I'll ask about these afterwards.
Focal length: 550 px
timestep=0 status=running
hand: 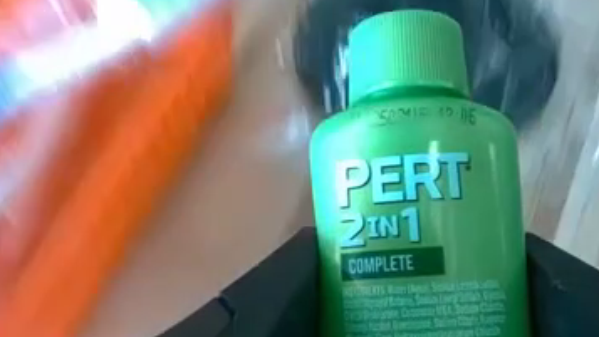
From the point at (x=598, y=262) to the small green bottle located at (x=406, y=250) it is 129 mm.
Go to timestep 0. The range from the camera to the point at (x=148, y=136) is 153 mm.
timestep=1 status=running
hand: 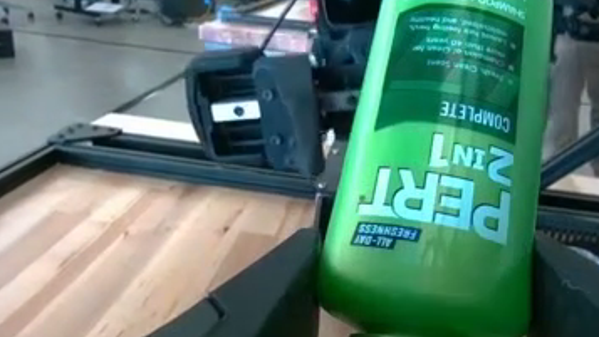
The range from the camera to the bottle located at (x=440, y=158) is 96 mm.
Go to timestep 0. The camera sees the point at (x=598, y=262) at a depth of 177 mm.
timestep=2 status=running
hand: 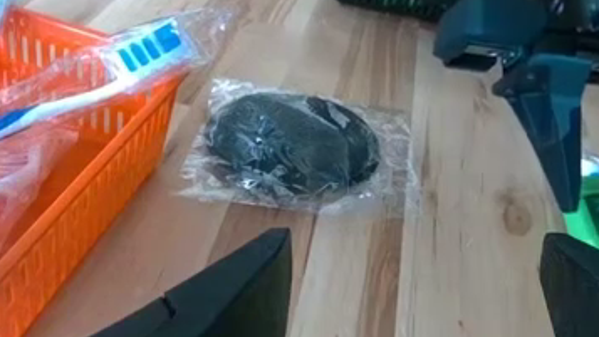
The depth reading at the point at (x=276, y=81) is 363 mm.
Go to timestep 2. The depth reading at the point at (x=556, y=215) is 303 mm.
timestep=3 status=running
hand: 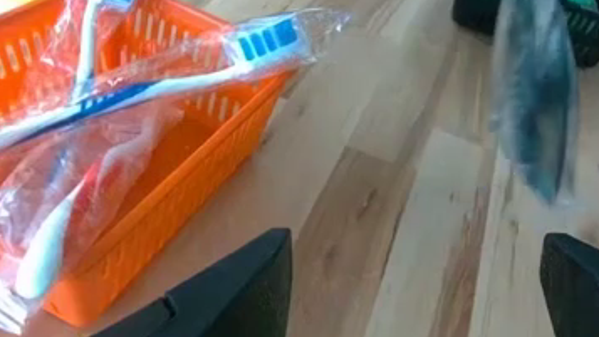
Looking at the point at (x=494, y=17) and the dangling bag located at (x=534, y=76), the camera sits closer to the dangling bag located at (x=534, y=76).
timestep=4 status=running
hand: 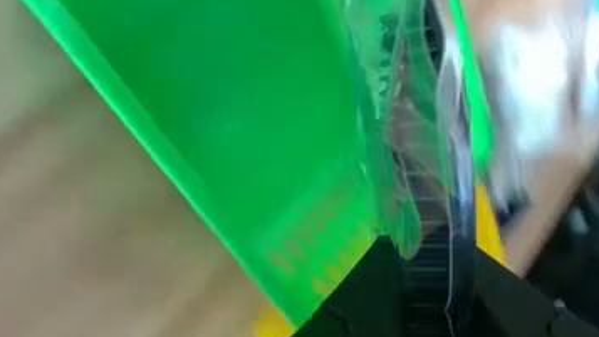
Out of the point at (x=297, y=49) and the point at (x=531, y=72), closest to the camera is the point at (x=297, y=49).
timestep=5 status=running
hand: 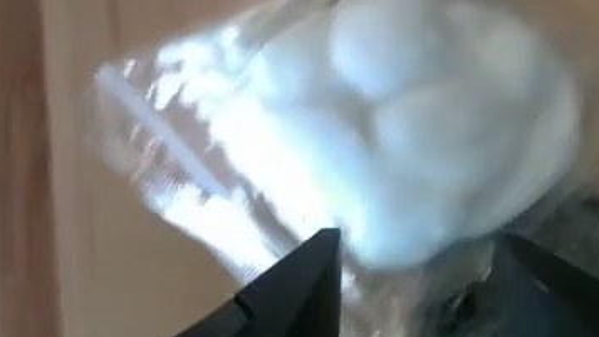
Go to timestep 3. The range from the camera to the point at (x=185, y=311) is 73 mm.
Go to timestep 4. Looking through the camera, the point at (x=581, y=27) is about 373 mm away.
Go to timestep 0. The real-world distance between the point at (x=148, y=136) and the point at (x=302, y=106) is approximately 65 mm.
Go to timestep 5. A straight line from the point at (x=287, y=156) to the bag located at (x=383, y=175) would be 23 mm long.
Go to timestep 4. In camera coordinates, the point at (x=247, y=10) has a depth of 189 mm.
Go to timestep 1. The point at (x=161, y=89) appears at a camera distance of 3626 mm.
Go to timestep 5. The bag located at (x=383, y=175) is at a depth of 125 mm.
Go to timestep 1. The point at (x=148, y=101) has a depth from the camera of 3423 mm.
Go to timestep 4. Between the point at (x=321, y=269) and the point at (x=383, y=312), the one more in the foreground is the point at (x=383, y=312).
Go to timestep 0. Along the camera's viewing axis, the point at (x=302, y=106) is 201 mm out.
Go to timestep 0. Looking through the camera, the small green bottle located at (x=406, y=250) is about 84 mm away.
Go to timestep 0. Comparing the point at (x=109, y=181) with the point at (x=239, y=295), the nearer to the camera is the point at (x=239, y=295).
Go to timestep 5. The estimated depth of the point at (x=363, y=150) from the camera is 126 mm.
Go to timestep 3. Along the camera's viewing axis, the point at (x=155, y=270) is 235 mm out.
